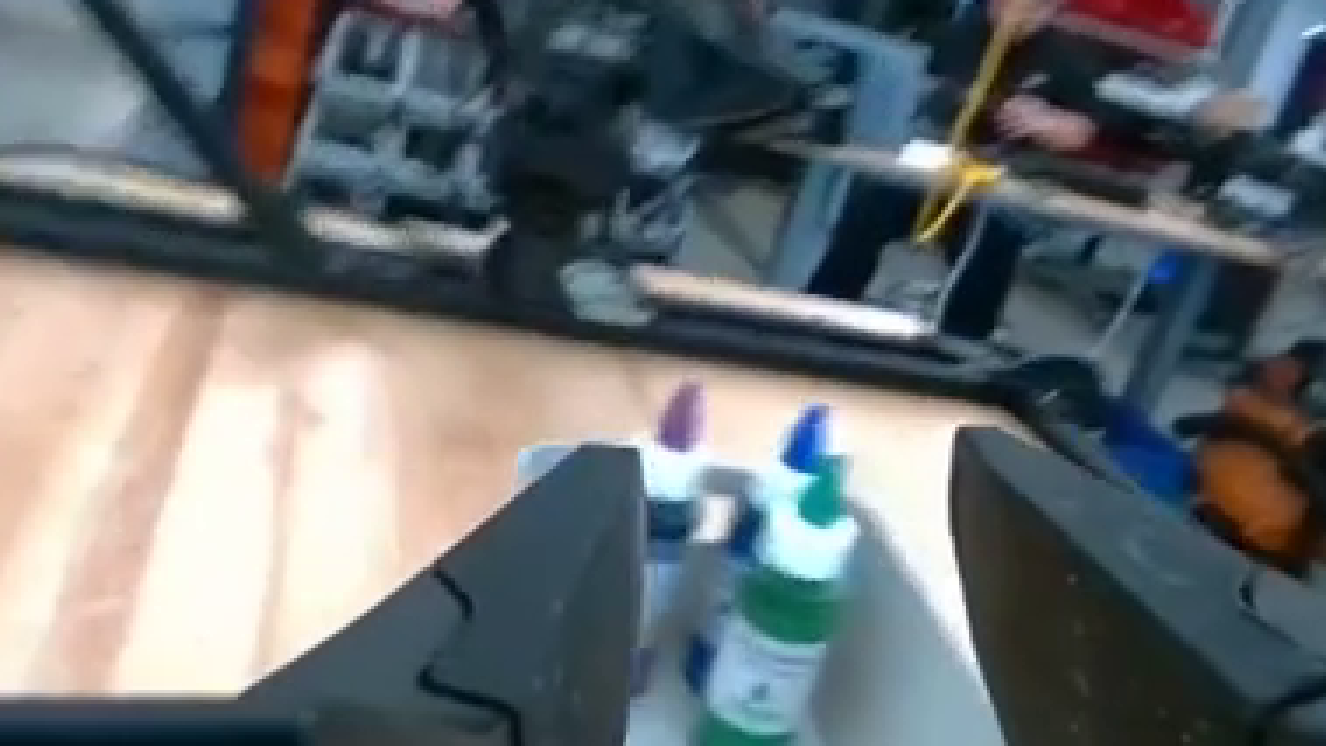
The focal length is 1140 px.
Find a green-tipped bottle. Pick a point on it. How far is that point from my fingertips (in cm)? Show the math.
Where the fingertips would meet: pixel (800, 469), depth ~ 10.9 cm
Green-tipped bottle: pixel (781, 621), depth ~ 37.0 cm
Forward = object depth - fingertip depth = 37.0 - 10.9 = 26.1 cm
Right of the fingertips ~ 1.9 cm
Down from the fingertips ~ 9.4 cm
Total distance = sqrt(forward**2 + right**2 + down**2) = sqrt(26.1**2 + 1.9**2 + 9.4**2) = 27.8 cm
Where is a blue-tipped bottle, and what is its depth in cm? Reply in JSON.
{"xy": [806, 450], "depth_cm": 39.8}
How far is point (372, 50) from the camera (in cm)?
225.7
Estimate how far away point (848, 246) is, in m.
2.737
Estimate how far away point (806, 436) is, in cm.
39.8
